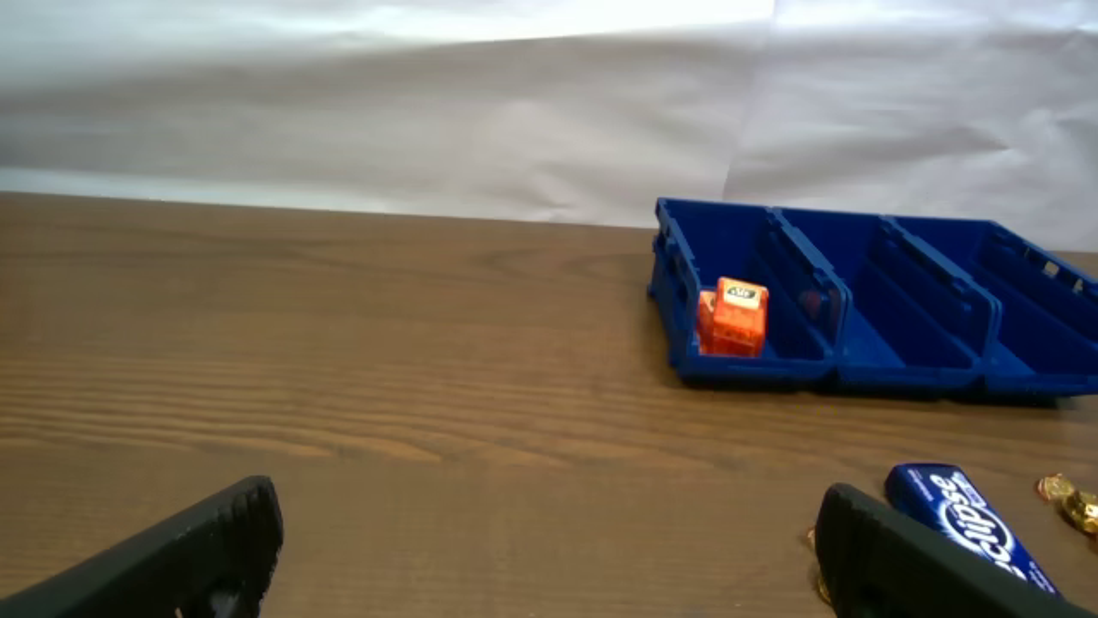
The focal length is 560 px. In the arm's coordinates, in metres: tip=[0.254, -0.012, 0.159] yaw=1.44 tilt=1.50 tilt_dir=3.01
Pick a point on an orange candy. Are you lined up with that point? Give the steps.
Orange candy: at (738, 318)
Going straight down, the gripper lands: below the picture
Error right in the picture ≈ 0.133 m
Error up in the picture ≈ 0.278 m
Picture right, in the arm's axes = (cos(yaw), sin(yaw)) = (cos(1.44), sin(1.44)) = (0.130, 0.991)
Picture up, in the arm's axes = (-sin(yaw), cos(yaw)) = (-0.991, 0.130)
Move = error right · picture right + error up · picture up = 0.133 · (0.130, 0.991) + 0.278 · (-0.991, 0.130) = (-0.258, 0.168) m
Goal = tip + move = (0.254, -0.012) + (-0.258, 0.168) = (-0.004, 0.156) m
Distance to move = √((-0.258)² + 0.168²) = 0.308 m
Lined up (within 0.02 m)? 0.308 ≥ 0.02, so no
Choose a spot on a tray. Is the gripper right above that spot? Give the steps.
Tray: at (824, 373)
Going straight down, the gripper lands: below the picture
Error right in the picture ≈ 0.190 m
Error up in the picture ≈ 0.251 m
Picture right, in the arm's axes = (cos(yaw), sin(yaw)) = (cos(1.44), sin(1.44)) = (0.130, 0.991)
Picture up, in the arm's axes = (-sin(yaw), cos(yaw)) = (-0.991, 0.130)
Move = error right · picture right + error up · picture up = 0.190 · (0.130, 0.991) + 0.251 · (-0.991, 0.130) = (-0.224, 0.221) m
Goal = tip + move = (0.254, -0.012) + (-0.224, 0.221) = (0.030, 0.209) m
Distance to move = √((-0.224)² + 0.221²) = 0.315 m
Lined up (within 0.02 m)? 0.315 ≥ 0.02, so no
